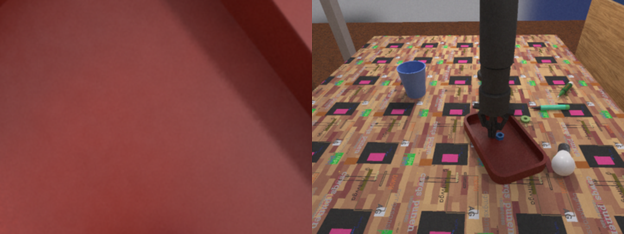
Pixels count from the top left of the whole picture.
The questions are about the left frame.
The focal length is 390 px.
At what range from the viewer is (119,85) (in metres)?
0.10

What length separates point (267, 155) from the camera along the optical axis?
108 millimetres

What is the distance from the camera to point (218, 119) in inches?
4.15

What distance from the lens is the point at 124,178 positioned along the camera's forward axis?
4.11 inches

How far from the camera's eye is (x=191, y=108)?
10.4 cm

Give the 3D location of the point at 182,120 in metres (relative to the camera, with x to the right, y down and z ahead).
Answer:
(0.007, 0.001, 0.104)

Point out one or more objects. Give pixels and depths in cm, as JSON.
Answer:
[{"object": "tray", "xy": [103, 159], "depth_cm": 10.3}]

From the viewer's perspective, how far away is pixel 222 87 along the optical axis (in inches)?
4.11

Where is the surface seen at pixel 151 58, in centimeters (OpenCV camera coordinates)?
(-0.1, -1.5, 10.2)

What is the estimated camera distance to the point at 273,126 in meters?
0.11

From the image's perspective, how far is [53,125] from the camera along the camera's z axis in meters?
0.10
